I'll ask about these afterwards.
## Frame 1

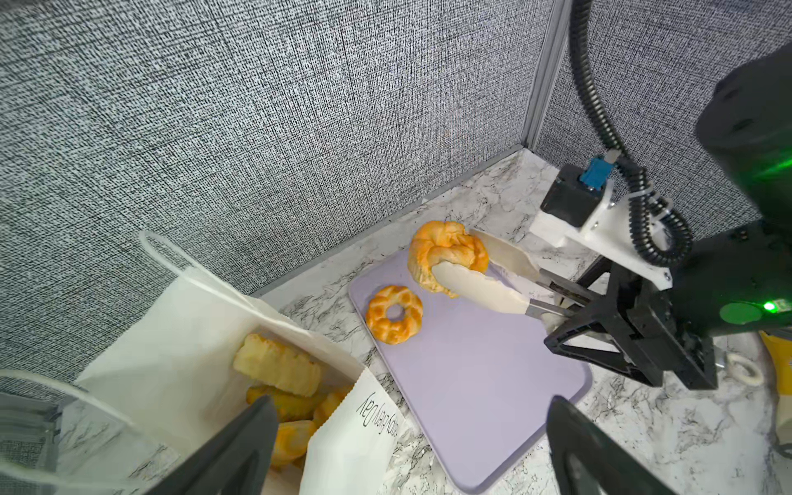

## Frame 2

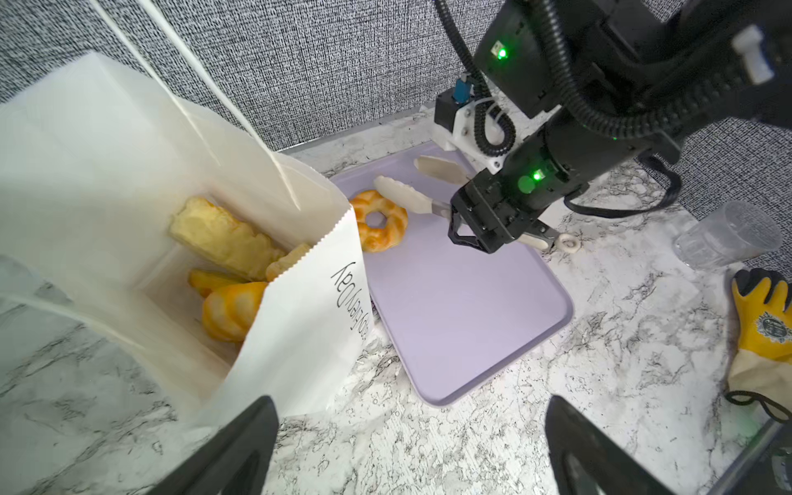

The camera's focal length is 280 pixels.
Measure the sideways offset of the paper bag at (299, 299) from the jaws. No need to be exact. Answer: Left 5 cm
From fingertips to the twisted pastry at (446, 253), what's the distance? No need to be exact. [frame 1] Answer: About 18 cm
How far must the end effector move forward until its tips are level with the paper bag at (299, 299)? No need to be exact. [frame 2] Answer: About 6 cm
